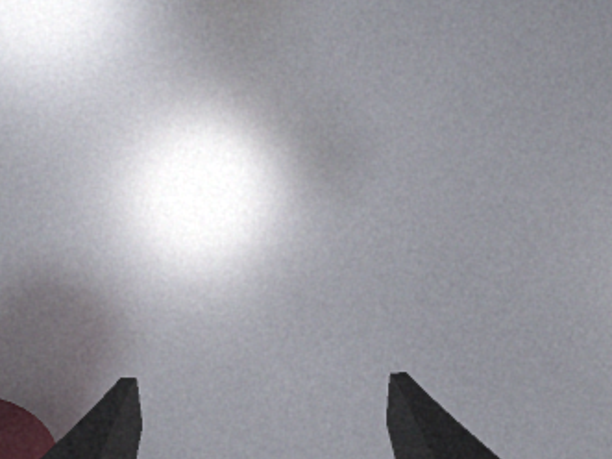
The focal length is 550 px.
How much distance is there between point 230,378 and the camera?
0.646 feet

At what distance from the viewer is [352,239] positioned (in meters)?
0.18

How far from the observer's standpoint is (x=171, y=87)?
0.15 m

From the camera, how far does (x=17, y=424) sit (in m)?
0.19

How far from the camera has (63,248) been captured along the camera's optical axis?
0.559 ft

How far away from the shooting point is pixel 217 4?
14.6cm

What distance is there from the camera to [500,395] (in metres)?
0.21

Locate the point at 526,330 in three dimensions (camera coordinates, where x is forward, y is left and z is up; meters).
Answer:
(0.199, -0.074, -0.035)

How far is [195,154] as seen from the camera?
0.533 feet

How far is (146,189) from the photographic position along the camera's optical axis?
165mm
